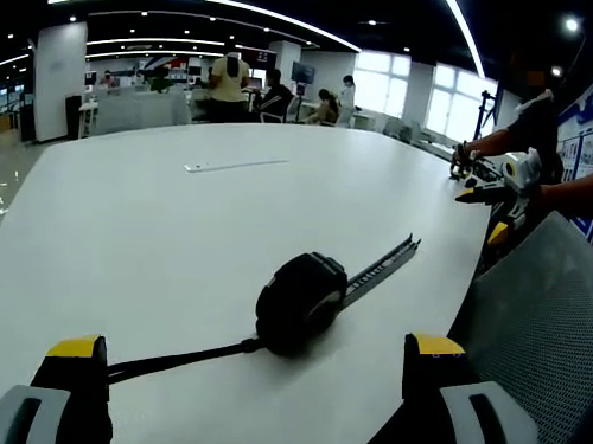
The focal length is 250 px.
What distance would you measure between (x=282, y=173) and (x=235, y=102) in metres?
2.421

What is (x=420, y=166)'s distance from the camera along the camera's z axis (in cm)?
111.4

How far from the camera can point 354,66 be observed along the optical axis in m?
6.048

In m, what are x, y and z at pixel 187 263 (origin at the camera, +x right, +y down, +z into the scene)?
(-0.134, 0.053, 0.289)

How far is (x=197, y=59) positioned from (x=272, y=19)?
2.374 m

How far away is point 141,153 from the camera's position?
61.9cm

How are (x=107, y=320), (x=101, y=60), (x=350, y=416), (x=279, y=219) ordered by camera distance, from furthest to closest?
1. (x=101, y=60)
2. (x=279, y=219)
3. (x=107, y=320)
4. (x=350, y=416)

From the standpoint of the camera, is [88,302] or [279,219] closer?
[88,302]

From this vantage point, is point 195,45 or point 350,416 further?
point 195,45

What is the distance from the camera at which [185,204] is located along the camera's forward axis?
16.26 inches

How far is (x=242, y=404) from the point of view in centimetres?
16.1

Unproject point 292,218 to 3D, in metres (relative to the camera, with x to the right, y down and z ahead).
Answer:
(-0.007, -0.006, 0.437)

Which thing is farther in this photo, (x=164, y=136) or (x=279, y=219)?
(x=164, y=136)

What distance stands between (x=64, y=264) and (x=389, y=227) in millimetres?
550

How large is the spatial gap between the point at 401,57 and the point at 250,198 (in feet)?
22.652

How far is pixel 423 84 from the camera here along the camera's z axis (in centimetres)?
495.8

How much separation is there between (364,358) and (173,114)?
1277mm

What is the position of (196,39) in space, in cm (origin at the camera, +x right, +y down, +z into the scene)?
(-261.4, -509.0, 520.9)

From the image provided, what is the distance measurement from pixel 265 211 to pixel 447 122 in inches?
245.06

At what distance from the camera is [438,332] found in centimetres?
26.0

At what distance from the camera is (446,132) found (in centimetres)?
495.8

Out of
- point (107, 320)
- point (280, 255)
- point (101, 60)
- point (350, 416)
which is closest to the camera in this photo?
point (350, 416)

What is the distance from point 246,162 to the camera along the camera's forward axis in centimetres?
65.4
